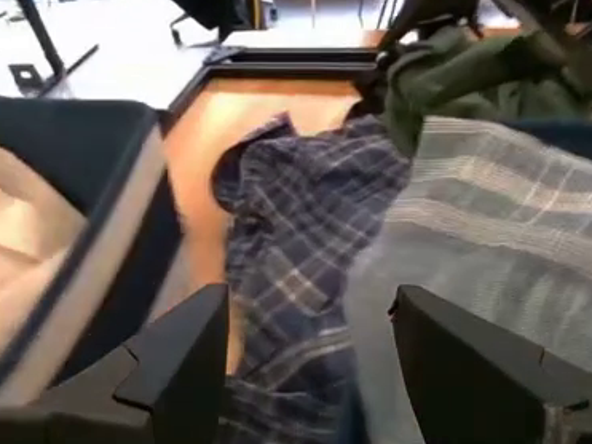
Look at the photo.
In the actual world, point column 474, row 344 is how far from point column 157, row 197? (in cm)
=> Just about 26.0 centimetres.
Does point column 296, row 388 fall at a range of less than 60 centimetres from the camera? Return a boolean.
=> true
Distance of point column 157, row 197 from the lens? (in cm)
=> Approximately 30.7 centimetres.
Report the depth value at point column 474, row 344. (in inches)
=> I'd estimate 2.9 inches.
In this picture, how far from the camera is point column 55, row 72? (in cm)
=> 318.3 centimetres from the camera.
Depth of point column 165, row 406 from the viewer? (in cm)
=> Point column 165, row 406 sits about 6.7 centimetres away.
